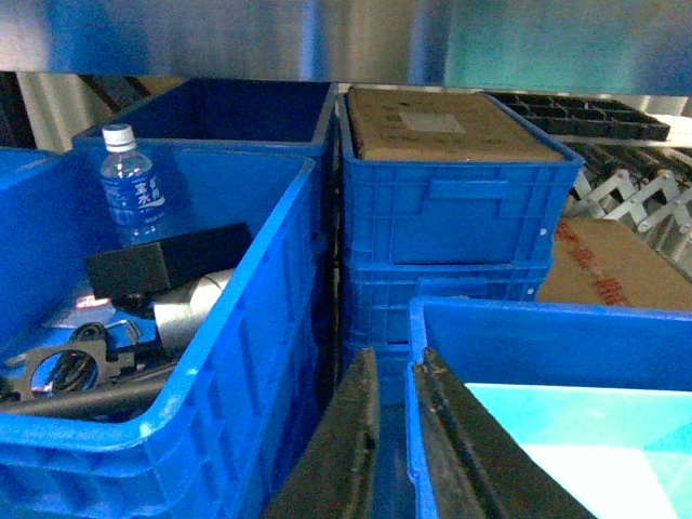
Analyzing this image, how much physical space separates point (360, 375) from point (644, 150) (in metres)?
1.368

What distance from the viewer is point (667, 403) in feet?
1.684

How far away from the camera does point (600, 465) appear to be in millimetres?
535

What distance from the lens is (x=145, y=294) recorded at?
1.878 ft

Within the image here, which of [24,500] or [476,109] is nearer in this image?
[24,500]

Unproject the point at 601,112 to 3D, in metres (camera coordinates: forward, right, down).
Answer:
(1.248, 0.704, -0.450)

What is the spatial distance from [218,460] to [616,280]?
855 millimetres

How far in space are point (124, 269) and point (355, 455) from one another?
1.444 ft

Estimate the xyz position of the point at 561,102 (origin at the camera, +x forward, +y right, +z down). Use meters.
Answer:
(1.348, 0.636, -0.519)

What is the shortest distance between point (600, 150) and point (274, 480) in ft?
3.751

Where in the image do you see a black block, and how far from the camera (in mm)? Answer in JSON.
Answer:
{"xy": [172, 260], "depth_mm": 449}

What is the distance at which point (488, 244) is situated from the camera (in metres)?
0.644

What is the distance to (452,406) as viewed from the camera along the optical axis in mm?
79

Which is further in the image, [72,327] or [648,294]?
[648,294]

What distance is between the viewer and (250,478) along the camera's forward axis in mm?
393

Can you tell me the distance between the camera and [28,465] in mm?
228

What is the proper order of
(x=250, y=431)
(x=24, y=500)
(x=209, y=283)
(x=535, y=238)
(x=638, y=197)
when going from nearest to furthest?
(x=24, y=500), (x=250, y=431), (x=209, y=283), (x=535, y=238), (x=638, y=197)

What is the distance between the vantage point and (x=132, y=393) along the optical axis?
0.375 meters

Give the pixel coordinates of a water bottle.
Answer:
(132, 190)
